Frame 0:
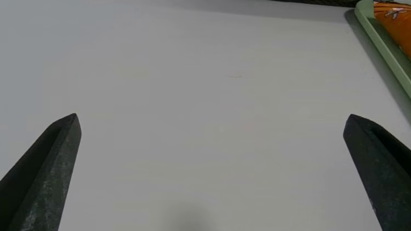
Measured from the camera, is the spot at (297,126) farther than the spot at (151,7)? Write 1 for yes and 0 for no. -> 0
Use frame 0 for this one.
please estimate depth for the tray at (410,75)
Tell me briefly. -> Close to 34.9 centimetres.
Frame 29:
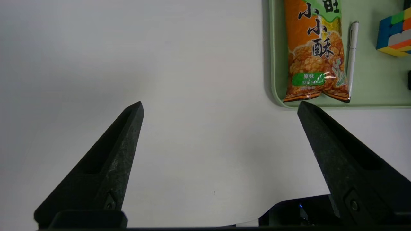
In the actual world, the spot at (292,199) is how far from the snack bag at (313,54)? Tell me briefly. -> Straight line: 21.8 centimetres.
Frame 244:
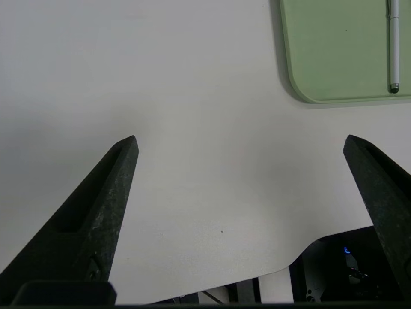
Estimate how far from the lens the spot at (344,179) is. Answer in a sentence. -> The spot at (344,179) sits about 30.1 centimetres away.
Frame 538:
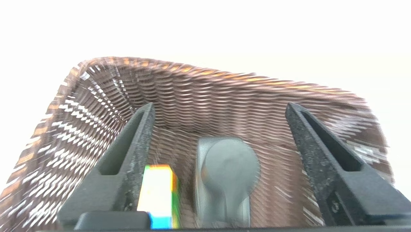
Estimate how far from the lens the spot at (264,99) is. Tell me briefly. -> Looks like 21.6 centimetres.
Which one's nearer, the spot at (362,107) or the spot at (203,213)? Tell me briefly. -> The spot at (203,213), by the look of it.
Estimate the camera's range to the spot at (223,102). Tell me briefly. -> Depth: 23.1 centimetres.
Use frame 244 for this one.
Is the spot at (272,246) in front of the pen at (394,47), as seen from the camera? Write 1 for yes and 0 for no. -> 1
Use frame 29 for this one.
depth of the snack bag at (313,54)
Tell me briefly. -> Approximately 28.1 centimetres.
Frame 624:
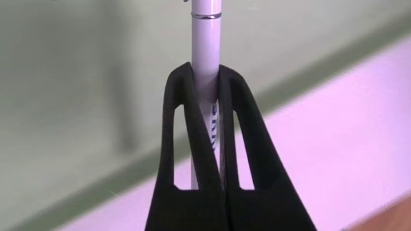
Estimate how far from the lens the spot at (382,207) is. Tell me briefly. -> Somewhere near 27.7 centimetres.
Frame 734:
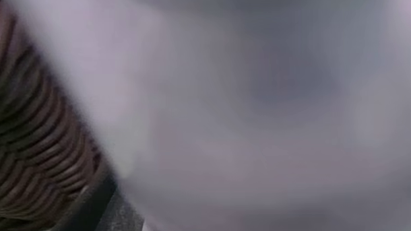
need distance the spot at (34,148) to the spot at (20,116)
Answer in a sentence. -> It's about 1.7 centimetres.
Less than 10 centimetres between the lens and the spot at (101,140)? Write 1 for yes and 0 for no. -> 0
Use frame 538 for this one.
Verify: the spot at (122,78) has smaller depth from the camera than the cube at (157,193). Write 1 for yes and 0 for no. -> 0
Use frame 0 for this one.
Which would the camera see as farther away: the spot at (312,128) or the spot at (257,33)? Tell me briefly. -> the spot at (257,33)
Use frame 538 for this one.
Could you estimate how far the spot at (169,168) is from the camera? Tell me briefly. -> 26.2 centimetres from the camera.
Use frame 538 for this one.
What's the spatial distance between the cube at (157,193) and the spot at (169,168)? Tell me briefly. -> ~7.1 centimetres
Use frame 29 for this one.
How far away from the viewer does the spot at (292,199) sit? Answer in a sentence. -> It's 32.3 centimetres away.
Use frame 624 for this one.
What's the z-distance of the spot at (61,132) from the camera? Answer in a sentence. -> The camera is 17.1 centimetres from the spot at (61,132).
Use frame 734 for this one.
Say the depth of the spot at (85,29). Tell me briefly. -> Approximately 17.5 centimetres.
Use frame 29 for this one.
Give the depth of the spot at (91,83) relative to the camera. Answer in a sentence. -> It's about 26.2 centimetres away.
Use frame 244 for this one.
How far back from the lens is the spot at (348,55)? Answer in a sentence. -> The camera is 31.0 centimetres from the spot at (348,55).
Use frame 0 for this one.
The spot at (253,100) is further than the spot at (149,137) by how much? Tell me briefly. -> Roughly 4.5 centimetres farther from the camera.
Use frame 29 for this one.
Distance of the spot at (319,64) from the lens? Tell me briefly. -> Looks like 28.0 centimetres.
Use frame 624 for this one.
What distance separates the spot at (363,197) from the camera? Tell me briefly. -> About 26.6 centimetres.
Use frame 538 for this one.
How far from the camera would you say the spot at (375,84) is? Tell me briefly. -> Roughly 31.7 centimetres.
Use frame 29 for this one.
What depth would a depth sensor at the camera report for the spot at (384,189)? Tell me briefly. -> Estimated at 6.7 centimetres.
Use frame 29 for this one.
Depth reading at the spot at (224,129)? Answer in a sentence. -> It's 30.0 centimetres away.
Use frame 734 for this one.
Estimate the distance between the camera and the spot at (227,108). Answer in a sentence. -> The depth is 16.8 centimetres.
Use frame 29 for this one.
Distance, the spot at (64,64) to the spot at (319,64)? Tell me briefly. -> Around 33.1 centimetres, point to point.
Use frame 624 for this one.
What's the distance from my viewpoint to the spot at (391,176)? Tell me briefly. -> Approximately 26.5 centimetres.
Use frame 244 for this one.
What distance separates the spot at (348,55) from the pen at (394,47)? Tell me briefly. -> Best guess: 6.5 centimetres.
